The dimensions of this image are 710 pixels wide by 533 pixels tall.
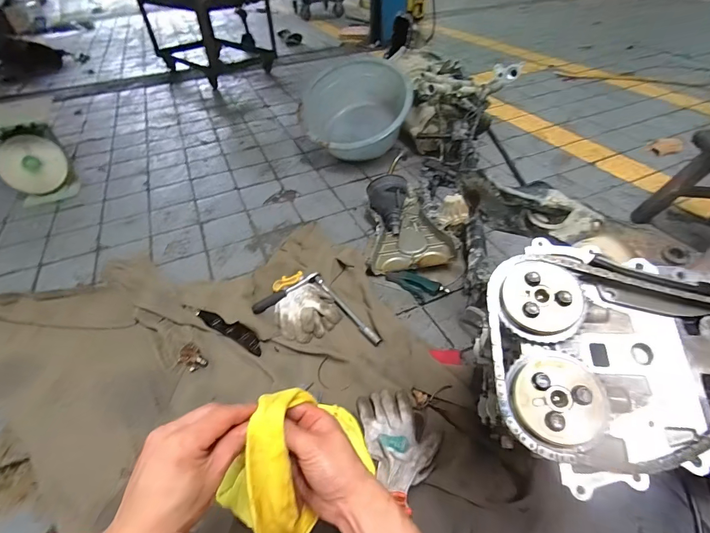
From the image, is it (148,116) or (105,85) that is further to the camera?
(105,85)

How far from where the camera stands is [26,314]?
0.84 m

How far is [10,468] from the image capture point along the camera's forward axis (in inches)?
24.27

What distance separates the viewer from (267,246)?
103.1cm

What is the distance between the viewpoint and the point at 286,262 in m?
0.92

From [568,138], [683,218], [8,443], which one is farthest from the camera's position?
[568,138]

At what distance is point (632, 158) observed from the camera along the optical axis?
46.13 inches

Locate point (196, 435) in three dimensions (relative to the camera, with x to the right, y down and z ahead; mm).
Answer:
(-140, 149, 308)

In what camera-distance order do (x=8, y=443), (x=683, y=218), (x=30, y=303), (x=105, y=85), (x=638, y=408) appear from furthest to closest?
(x=105, y=85) > (x=683, y=218) > (x=30, y=303) > (x=8, y=443) > (x=638, y=408)

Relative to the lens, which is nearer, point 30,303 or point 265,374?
point 265,374

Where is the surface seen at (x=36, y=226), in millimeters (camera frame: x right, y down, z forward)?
(-1002, -125, 1100)

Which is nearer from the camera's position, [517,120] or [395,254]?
[395,254]

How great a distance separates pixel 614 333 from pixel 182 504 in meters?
0.42

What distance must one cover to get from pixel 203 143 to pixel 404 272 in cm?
111.7

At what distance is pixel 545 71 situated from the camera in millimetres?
1666

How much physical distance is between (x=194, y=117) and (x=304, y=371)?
144.2cm

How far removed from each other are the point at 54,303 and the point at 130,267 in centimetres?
19.1

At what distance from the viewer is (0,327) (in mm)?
811

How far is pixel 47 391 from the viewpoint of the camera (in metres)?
0.71

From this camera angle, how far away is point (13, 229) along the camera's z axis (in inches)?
43.44

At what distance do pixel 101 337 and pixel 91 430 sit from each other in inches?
8.55

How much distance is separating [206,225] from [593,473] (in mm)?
1096

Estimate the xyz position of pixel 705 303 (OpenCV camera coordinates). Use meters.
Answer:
(0.327, 0.034, 0.326)
